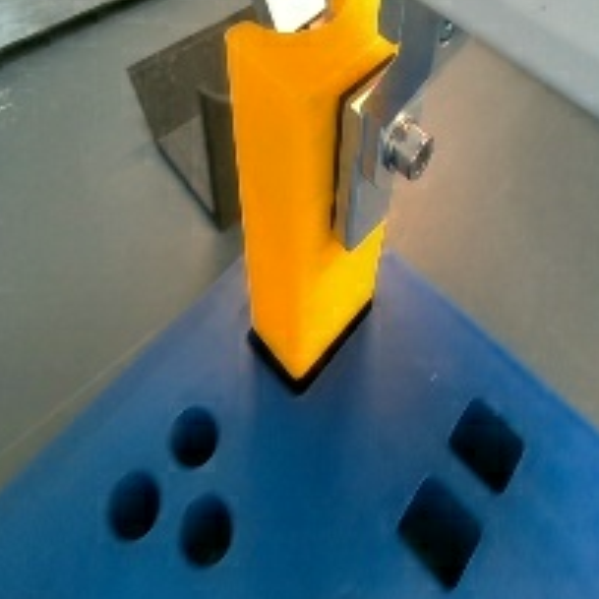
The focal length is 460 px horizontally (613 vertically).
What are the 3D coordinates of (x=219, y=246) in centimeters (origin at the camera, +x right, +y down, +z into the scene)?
(-4.9, -2.4, 28.3)

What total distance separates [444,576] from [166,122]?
0.269m

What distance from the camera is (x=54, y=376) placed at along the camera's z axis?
0.785 feet

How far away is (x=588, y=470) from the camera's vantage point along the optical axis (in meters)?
0.170

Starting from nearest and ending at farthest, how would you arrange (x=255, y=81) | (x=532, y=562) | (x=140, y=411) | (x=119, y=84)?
(x=255, y=81) → (x=532, y=562) → (x=140, y=411) → (x=119, y=84)

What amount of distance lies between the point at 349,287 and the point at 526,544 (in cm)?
9.0

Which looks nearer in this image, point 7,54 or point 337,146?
point 337,146

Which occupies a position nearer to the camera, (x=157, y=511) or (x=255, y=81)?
(x=255, y=81)

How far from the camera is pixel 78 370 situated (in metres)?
0.241

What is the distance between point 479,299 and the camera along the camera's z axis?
0.269 meters

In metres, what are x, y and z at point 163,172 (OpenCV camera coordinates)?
(-0.092, -0.065, 0.312)

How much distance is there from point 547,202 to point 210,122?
22.4cm

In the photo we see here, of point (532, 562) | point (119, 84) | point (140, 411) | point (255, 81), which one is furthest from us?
point (119, 84)

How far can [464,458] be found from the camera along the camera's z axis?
201 millimetres

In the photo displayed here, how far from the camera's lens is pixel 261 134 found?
0.413 ft

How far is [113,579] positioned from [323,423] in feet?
0.266

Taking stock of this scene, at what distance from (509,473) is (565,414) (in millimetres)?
29

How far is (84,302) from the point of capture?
0.261 m

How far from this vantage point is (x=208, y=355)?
0.189 m

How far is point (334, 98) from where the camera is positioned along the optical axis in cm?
11.7

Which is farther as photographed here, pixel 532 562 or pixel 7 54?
pixel 7 54

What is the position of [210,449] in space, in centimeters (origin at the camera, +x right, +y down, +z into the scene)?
(-3.6, 4.6, 18.8)

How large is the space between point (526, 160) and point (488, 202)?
0.049m
